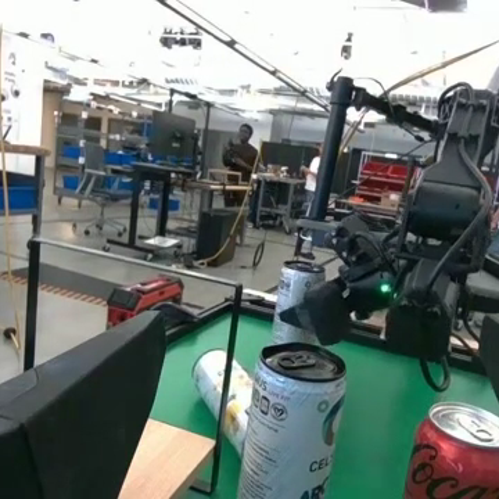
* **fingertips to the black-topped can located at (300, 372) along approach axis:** 12.6 centimetres
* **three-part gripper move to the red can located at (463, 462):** 9.6 centimetres right, 15.0 centimetres down, 11.0 centimetres forward
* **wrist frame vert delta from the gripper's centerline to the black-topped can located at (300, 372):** 9.8 centimetres down
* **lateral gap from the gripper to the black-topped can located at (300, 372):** 0.1 centimetres left
